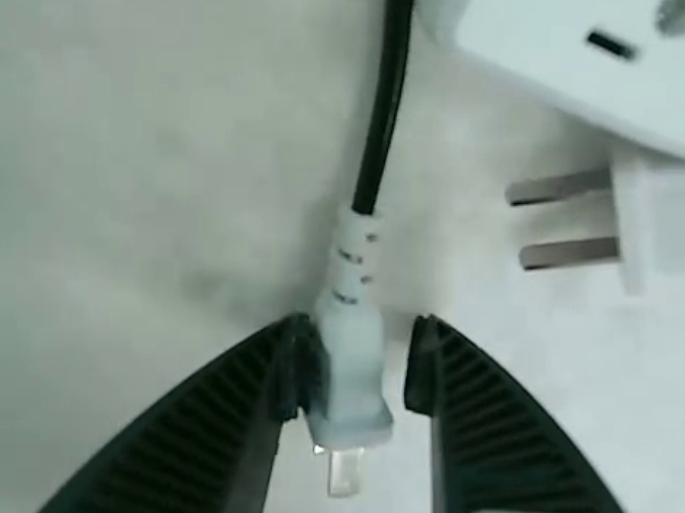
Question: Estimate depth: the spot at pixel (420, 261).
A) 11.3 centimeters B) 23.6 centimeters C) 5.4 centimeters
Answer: A)

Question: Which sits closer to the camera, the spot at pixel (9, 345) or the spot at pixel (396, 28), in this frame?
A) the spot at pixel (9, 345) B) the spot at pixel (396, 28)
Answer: B)

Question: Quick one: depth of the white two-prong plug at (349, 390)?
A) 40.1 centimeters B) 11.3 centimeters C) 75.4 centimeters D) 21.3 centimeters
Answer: B)

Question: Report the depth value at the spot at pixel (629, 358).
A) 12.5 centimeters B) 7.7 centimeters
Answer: A)

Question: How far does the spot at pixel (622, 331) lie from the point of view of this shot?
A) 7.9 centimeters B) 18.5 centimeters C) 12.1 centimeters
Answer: C)

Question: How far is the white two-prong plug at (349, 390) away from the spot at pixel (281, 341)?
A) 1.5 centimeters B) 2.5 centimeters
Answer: A)

